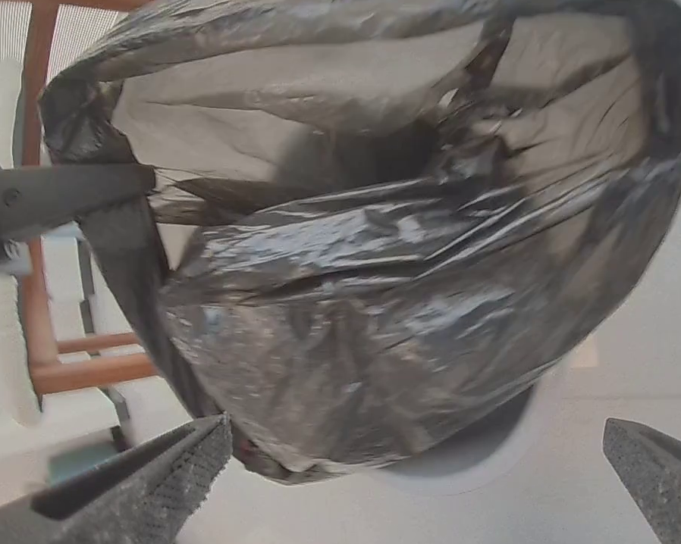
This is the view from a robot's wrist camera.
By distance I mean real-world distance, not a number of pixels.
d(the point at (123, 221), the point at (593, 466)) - 465 millimetres
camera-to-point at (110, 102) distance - 155 millimetres
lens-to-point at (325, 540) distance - 775 millimetres
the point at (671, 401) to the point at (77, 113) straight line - 480 millimetres
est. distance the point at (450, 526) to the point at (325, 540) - 389 millimetres
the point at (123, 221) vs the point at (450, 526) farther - the point at (450, 526)
